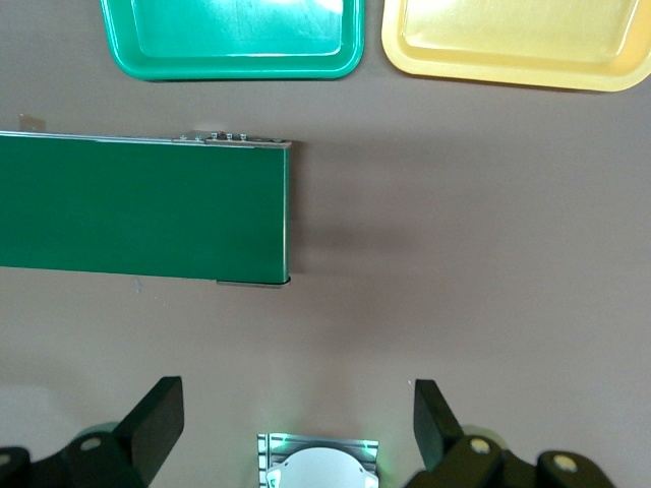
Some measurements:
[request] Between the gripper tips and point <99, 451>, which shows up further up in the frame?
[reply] The gripper tips are further up in the frame.
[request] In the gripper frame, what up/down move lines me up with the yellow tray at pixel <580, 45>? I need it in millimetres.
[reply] Move the gripper 232 millimetres up.
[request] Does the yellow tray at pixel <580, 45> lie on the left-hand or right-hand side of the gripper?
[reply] Right!
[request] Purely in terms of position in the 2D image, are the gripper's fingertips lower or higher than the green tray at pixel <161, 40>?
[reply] The gripper's fingertips are lower in the 2D image.
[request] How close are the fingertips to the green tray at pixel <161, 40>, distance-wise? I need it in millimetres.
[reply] Roughly 399 millimetres.
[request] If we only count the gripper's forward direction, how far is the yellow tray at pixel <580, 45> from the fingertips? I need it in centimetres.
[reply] It's 24.9 centimetres.
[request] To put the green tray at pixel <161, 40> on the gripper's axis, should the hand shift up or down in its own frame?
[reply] Shift up.
